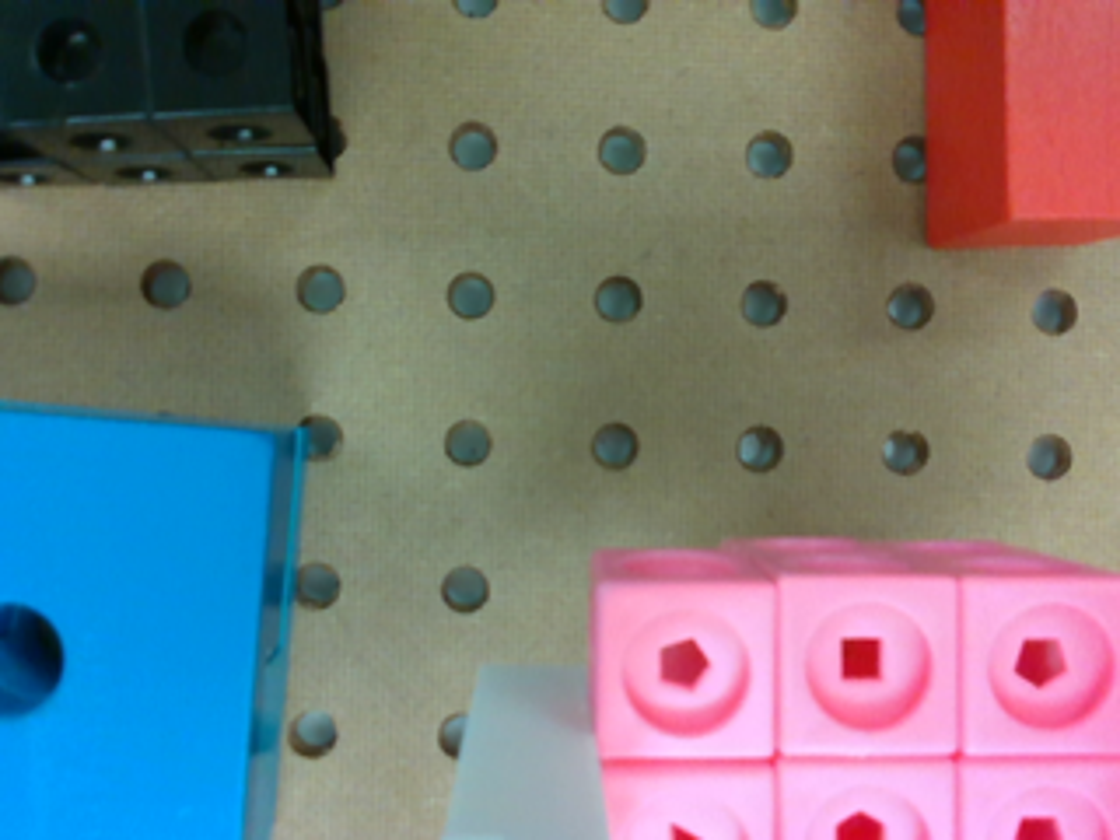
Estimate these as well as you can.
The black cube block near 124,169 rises 0.7in from the table.
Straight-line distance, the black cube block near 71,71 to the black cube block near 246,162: 1.2in.
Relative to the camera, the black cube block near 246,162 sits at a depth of 6.7in.
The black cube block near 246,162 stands 0.7in high.
